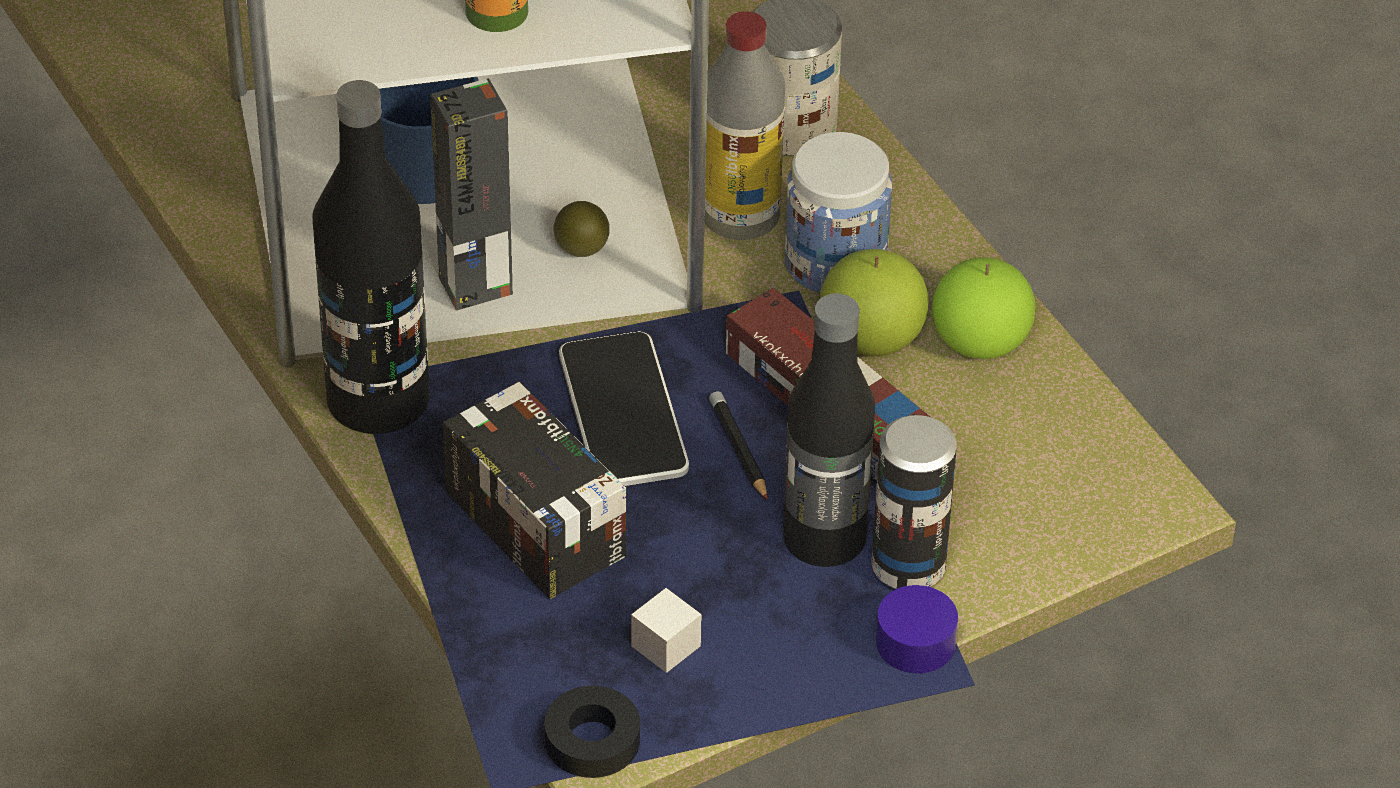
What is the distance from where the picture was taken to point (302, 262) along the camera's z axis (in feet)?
9.971

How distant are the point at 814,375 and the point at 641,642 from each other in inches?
8.87

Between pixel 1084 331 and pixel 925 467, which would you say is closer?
pixel 925 467

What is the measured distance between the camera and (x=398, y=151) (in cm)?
303.6

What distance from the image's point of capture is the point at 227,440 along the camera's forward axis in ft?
12.995

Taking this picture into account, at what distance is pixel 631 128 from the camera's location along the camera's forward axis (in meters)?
3.147

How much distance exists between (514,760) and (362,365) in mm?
332

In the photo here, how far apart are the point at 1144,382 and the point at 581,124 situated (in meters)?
1.056

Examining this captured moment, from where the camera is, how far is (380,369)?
287.6 centimetres

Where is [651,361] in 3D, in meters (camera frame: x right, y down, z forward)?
(-0.036, -0.024, 2.968)

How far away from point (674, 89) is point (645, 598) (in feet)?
1.753

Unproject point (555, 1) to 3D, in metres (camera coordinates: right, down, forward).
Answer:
(-0.103, -0.281, 2.855)

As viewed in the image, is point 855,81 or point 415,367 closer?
point 415,367

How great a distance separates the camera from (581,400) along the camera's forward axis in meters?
2.940

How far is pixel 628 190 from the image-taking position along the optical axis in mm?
3099

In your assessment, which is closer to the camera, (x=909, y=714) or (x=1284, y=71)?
(x=909, y=714)

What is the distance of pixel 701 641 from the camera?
2.794m

